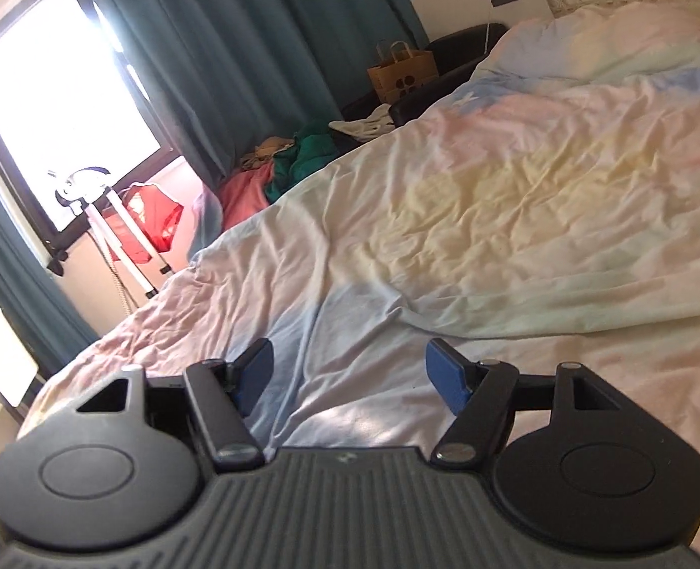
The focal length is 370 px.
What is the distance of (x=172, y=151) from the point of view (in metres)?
1.66

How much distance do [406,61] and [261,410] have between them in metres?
1.62

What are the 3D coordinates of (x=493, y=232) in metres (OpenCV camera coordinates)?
(0.167, -0.059, 0.409)

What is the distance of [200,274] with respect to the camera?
680 mm

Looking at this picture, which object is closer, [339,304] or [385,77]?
[339,304]

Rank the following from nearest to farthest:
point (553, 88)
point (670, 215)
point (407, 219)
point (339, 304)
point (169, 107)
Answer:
point (670, 215)
point (339, 304)
point (407, 219)
point (553, 88)
point (169, 107)

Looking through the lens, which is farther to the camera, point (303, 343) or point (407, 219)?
point (407, 219)

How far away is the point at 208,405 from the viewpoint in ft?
0.25

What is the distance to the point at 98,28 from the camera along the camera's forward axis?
48.95 inches

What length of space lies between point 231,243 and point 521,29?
2.953 ft

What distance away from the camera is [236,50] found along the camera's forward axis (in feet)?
4.77

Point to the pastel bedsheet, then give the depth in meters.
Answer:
(518, 186), 0.449 meters

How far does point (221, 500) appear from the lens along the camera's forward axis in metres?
0.05

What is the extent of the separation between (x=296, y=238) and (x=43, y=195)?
72.39 inches

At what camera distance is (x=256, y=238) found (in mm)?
675

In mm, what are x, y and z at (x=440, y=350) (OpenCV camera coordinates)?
(30, 23, 123)

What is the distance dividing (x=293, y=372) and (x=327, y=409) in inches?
2.81

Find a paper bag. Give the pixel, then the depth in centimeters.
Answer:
[400,73], 149.5 centimeters

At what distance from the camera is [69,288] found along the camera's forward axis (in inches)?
61.65
